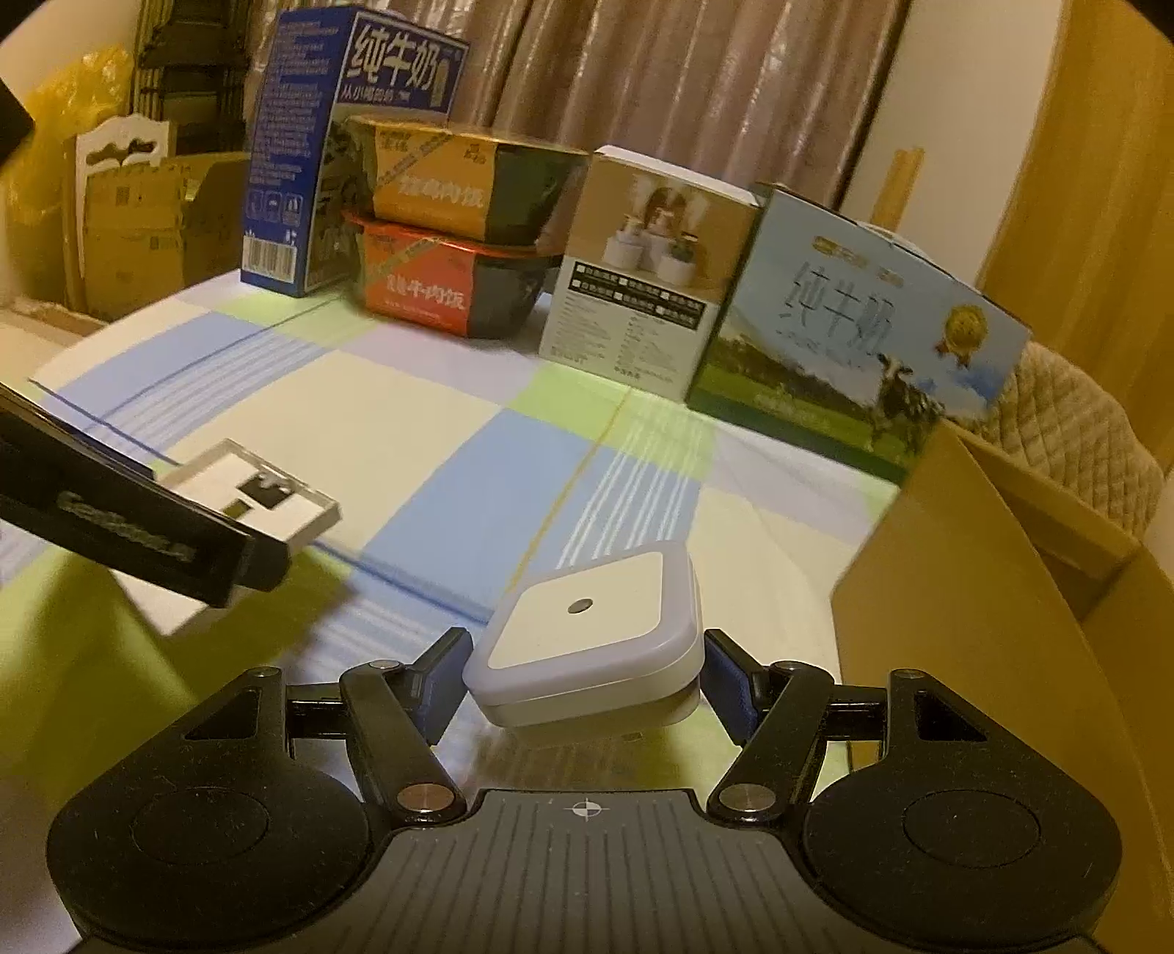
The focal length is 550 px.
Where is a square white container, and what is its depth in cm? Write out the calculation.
Position in the image: (556, 671)
Opposite edges: (464, 679), (701, 625)
Size in pixels = √((701 − 464)² + (679 − 625)²) = 243 px
True size ≈ 5.5 cm
Distance = focal length × true size / size in pixels = 550 × 5.5 / 243 = 12.4 cm
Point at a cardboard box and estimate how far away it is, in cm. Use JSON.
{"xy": [845, 343], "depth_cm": 39.5}
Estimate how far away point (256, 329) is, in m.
0.372
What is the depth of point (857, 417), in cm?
42.9
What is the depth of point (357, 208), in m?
0.387
